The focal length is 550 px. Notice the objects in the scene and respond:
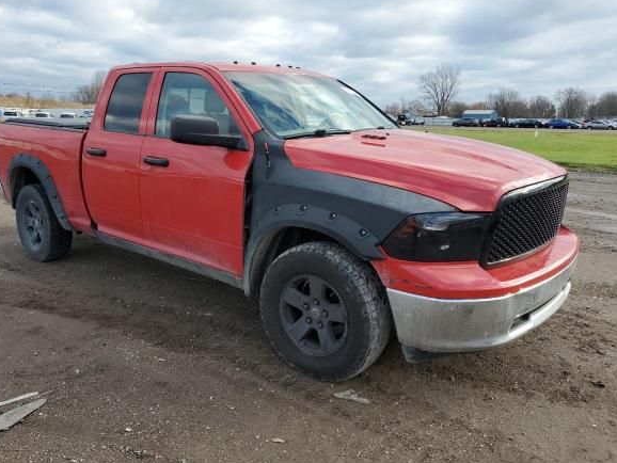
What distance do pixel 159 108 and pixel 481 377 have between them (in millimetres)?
3078

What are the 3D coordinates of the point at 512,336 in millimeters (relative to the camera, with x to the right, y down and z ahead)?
(1101, 567, 3016)

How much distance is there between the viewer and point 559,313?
15.1ft

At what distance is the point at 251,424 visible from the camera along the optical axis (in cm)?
303

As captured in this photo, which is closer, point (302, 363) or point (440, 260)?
point (440, 260)

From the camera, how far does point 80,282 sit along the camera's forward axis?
17.4 feet

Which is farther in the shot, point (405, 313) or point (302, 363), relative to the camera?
point (302, 363)

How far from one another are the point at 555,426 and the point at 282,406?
1503mm

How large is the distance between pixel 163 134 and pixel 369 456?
277 cm

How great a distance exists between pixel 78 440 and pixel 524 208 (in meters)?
2.71

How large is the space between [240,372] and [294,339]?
1.38ft

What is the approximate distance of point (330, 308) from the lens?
3306 millimetres

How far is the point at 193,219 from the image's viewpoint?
399 cm

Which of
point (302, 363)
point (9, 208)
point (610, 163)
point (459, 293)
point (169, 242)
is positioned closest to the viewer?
point (459, 293)

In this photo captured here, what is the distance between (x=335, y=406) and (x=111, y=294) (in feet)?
8.70

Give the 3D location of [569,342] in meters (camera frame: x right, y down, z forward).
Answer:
(1.88, 0.81, 4.05)

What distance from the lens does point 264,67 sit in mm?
4505

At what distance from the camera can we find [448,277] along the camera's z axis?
9.38 ft

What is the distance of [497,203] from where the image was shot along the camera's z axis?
2898 millimetres

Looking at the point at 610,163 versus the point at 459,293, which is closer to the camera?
the point at 459,293

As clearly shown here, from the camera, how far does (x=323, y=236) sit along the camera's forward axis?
3.51m

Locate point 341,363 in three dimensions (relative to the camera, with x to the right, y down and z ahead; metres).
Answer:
(0.19, 0.78, 3.29)

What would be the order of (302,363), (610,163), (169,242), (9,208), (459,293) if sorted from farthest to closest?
1. (610,163)
2. (9,208)
3. (169,242)
4. (302,363)
5. (459,293)
